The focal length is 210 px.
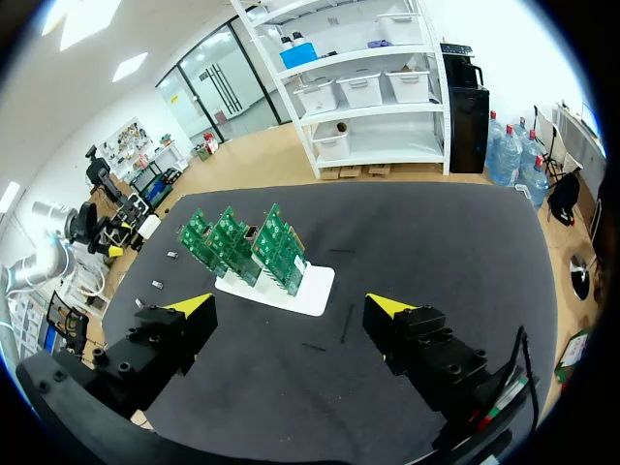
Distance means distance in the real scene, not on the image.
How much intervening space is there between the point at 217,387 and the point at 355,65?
196.6cm

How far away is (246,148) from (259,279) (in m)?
3.181

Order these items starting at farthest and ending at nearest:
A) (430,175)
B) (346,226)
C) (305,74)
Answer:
(305,74)
(430,175)
(346,226)

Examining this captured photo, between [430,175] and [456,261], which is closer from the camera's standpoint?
[456,261]

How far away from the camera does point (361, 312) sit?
0.818 ft

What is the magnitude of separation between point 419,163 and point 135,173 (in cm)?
453.0

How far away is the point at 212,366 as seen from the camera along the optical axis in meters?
0.260

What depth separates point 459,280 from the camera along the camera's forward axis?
0.693 ft

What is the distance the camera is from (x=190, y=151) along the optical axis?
4187 millimetres

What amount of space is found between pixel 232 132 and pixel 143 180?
2099 mm

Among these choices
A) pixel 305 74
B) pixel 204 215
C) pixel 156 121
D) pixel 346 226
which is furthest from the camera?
pixel 156 121

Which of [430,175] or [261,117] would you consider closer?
[430,175]

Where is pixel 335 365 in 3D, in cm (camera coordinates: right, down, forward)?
(4.8, 17.6, 21.1)

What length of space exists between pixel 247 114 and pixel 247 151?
102.4cm

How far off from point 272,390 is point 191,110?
484.2 cm

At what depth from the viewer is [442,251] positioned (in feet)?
0.827

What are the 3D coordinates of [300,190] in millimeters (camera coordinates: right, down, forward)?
(8, -86, 488)

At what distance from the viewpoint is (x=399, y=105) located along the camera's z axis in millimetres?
1030

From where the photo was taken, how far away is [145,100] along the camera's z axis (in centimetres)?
288.4

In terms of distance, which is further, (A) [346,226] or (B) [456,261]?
(A) [346,226]

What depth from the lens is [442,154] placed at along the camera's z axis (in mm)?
1190

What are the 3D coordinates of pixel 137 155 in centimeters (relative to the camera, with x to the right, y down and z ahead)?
(-321.9, -142.1, 299.6)

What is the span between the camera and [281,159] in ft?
7.724
